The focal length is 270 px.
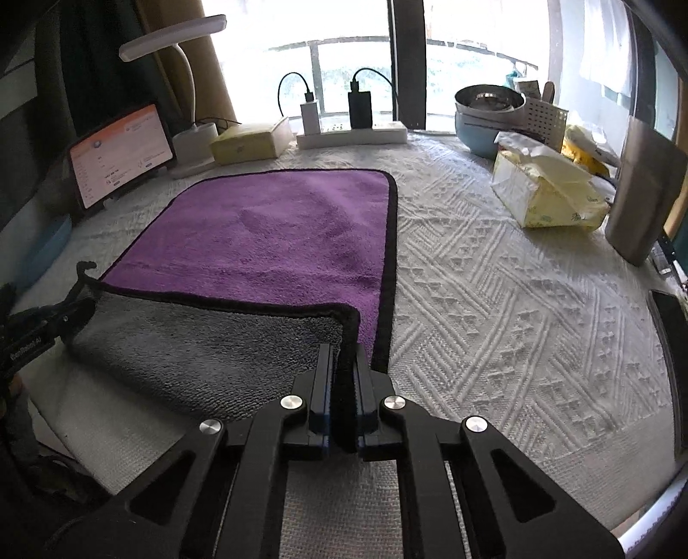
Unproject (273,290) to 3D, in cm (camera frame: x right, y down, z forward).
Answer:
(-4.5, 0.6, 17.3)

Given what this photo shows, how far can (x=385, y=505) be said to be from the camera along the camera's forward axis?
0.272 ft

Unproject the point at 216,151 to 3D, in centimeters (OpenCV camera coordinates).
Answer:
(-21.5, -22.2, 37.8)

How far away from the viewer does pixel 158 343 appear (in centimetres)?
13.7

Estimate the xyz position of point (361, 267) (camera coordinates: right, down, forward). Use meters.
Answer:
(0.014, -0.009, 0.180)

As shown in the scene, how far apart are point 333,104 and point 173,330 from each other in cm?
202.6

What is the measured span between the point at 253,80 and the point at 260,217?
1.963 meters

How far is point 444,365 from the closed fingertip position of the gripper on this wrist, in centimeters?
5.5

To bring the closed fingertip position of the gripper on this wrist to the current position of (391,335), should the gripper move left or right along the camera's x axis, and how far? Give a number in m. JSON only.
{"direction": "right", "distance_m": 0.027}

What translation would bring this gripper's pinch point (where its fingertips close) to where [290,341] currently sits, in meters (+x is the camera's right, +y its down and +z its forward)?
(-0.027, -0.005, 0.003)

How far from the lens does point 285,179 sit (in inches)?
11.83

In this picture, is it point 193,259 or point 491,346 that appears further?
point 193,259

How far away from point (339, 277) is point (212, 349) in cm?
9.2

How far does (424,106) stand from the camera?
481 millimetres

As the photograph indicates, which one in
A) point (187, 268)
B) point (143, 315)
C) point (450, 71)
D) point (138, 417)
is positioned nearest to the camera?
point (138, 417)

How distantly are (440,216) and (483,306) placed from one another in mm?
105

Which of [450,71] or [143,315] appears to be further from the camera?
[450,71]

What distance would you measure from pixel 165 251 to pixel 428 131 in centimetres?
48.8

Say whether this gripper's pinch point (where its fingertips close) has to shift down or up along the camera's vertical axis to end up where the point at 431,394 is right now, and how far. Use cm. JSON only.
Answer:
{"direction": "down", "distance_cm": 2.1}

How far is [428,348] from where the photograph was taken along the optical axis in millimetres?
139

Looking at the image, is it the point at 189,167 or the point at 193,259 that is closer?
the point at 193,259

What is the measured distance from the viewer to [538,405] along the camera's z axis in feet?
0.333

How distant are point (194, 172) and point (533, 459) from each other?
55.2 centimetres

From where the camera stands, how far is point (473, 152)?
1.151 ft

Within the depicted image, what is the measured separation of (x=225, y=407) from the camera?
10.6 cm

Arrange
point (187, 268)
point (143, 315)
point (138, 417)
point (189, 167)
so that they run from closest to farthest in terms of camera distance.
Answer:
point (138, 417)
point (143, 315)
point (187, 268)
point (189, 167)

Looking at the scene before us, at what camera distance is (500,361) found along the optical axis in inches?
4.93
